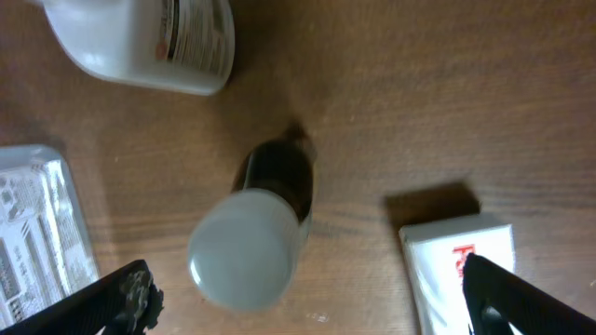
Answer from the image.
Q: If you number the objects in this photo along a horizontal line so that the bottle near [150, 43] gets a smaller number than the white cap near [245, 237], do you start counting from the right or left?
A: left
Q: Viewed in portrait after an anticlockwise quarter-turn, does the bottle near [150, 43] lie toward the top or bottom?
A: bottom
